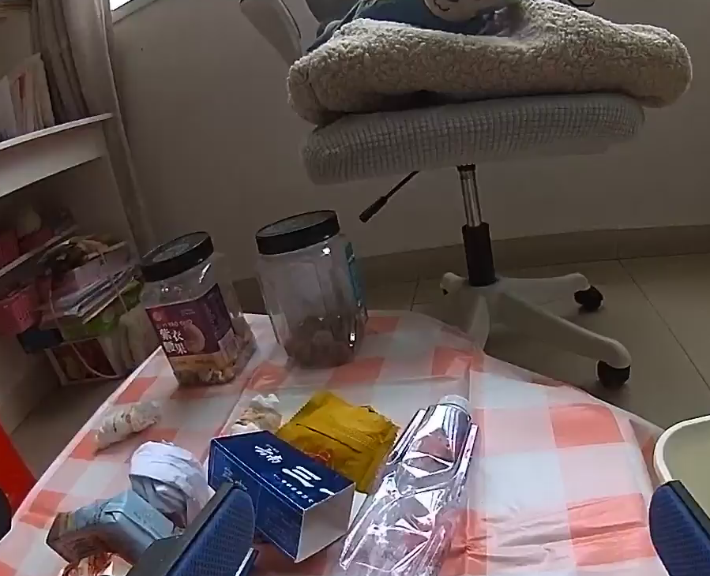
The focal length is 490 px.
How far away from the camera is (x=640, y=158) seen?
1.162m

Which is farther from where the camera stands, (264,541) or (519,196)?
(519,196)

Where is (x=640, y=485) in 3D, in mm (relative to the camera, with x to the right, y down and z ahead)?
(197, 137, 277)

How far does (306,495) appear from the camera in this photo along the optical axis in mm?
294

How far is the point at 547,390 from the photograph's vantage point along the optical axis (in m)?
0.407

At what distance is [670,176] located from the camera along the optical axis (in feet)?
3.782

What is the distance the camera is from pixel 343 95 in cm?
59.1

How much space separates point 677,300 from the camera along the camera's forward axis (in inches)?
38.53

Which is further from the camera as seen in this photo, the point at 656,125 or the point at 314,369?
the point at 656,125

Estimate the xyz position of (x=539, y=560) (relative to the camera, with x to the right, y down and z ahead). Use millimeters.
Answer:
(109, 167, 249)

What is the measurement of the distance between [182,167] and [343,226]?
1.788ft

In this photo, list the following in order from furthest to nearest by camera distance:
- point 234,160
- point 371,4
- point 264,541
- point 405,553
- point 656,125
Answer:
1. point 234,160
2. point 656,125
3. point 371,4
4. point 264,541
5. point 405,553

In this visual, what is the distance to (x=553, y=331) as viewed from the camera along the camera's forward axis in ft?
2.619

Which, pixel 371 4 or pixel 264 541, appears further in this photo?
pixel 371 4

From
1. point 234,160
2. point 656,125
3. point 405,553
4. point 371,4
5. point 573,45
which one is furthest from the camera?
point 234,160

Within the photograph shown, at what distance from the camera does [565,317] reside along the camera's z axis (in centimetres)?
102.9

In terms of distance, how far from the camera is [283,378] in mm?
538

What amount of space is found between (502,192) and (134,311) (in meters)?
1.122

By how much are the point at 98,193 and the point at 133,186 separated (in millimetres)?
154

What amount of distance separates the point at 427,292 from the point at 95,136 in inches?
44.29

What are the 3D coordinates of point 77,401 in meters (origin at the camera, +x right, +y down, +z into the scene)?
(-0.864, 0.302, 1.287)

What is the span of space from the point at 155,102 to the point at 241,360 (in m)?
1.129

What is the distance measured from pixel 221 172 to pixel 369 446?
1220 mm
